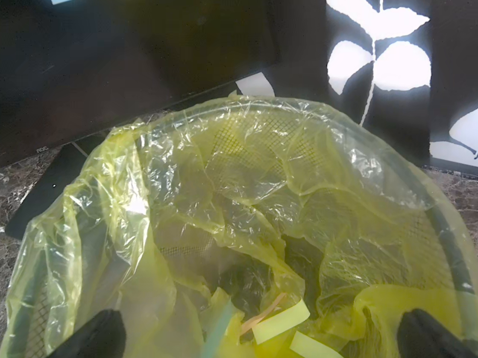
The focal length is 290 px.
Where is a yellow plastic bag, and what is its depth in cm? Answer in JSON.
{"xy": [228, 204], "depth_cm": 28.7}
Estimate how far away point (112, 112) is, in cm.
33.0
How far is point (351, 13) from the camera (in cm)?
36.2
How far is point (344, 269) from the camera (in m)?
0.266
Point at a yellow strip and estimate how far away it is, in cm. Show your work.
Location: (288, 318)
Edges: (254, 336), (307, 308)
Span in the image = √((307 − 254)² + (336 − 308)²) = 60 px
Actual span ≈ 6.6 cm
Distance from the camera = focal length × actual span ÷ span in the image = 290 × 6.6 ÷ 60 = 31.9 cm
